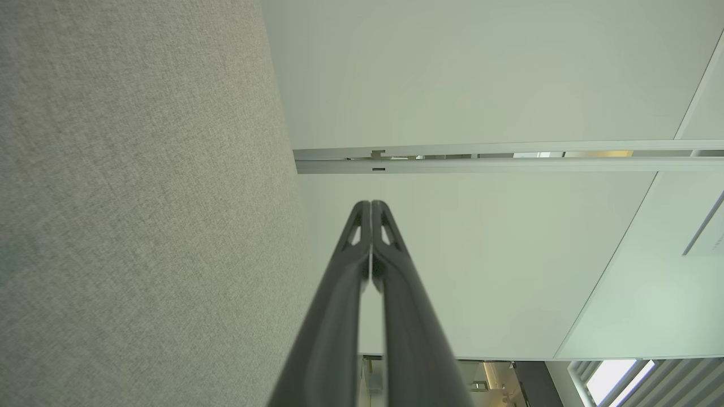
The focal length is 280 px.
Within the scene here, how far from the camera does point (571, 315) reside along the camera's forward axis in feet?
3.37

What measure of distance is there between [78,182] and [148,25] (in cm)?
10.8

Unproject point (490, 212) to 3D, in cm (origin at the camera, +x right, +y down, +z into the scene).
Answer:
(38.0, 6.2, 82.6)

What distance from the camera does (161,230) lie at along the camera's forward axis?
0.578 ft

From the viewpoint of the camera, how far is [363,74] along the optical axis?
2.076 feet

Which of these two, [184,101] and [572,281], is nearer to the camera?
[184,101]

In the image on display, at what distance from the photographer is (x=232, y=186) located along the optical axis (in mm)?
256

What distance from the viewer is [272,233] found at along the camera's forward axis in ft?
1.10

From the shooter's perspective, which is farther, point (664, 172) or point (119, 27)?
point (664, 172)

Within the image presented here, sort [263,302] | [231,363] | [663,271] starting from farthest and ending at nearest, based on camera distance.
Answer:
[663,271] > [263,302] > [231,363]

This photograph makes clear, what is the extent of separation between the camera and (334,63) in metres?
0.62

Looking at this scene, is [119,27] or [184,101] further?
[184,101]

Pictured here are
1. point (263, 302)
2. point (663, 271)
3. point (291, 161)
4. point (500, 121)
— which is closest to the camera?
point (263, 302)

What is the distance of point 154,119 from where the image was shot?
0.17m

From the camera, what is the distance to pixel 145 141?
165 millimetres

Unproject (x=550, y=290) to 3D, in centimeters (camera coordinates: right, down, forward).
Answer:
(67.7, 35.9, 98.1)

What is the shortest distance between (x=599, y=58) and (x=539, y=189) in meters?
0.34

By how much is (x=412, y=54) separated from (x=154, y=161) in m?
0.57

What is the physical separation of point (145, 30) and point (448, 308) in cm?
115.7

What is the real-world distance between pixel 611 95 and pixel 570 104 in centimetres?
9.7

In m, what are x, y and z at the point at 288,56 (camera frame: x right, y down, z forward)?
(-0.174, -0.311, 0.624)

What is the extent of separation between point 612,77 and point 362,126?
0.59m

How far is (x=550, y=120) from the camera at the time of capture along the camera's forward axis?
26.34 inches
